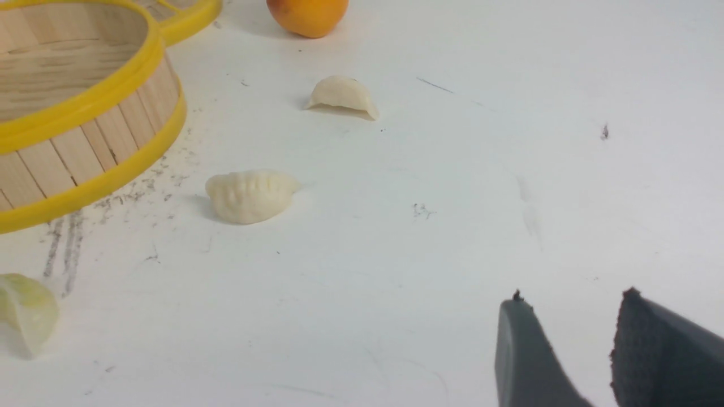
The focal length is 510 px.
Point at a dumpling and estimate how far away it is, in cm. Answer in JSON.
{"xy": [250, 194], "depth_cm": 30.9}
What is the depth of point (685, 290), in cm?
26.1
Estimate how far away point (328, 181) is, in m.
0.34
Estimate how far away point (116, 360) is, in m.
0.25
